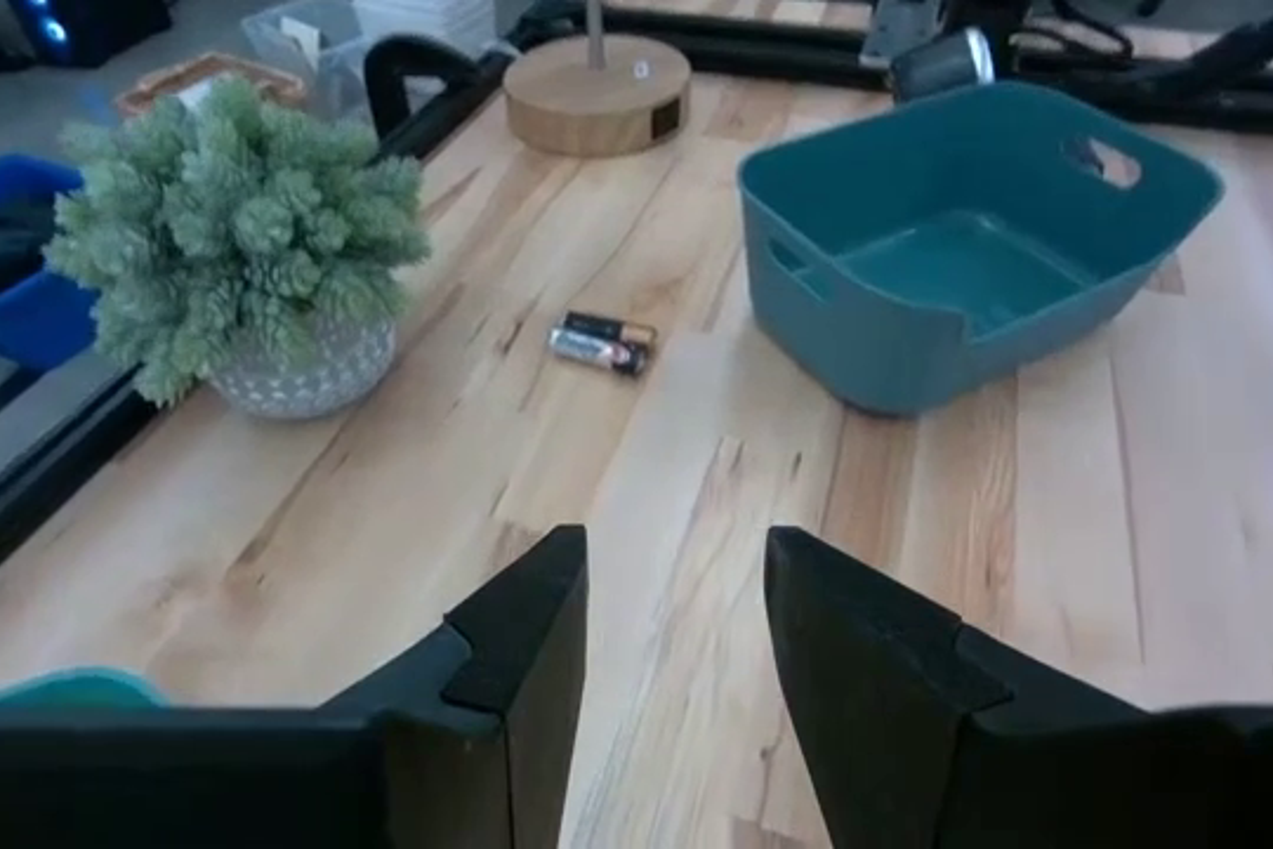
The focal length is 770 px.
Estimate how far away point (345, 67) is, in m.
2.36
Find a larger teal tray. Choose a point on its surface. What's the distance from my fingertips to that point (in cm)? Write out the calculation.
Where the fingertips would meet: pixel (681, 565), depth ~ 11.0 cm
Larger teal tray: pixel (946, 244), depth ~ 44.6 cm
Forward = object depth - fingertip depth = 44.6 - 11.0 = 33.6 cm
Right of the fingertips ~ 18.7 cm
Down from the fingertips ~ -12.9 cm
Straight-line distance = sqrt(forward**2 + right**2 + down**2) = sqrt(33.6**2 + 18.7**2 + (-12.9)**2) = 40.6 cm
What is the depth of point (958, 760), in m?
0.06
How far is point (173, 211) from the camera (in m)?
0.29
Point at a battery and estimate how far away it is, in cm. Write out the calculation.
Pixel: (611, 354)
Opposite edges: (551, 339), (645, 362)
Apparent size = sqrt((645 - 551)**2 + (362 - 339)**2) = 97 px
True size ~ 5.1 cm
Depth = focal length * true size / apparent size = 770 * 5.1 / 97 = 40.5 cm
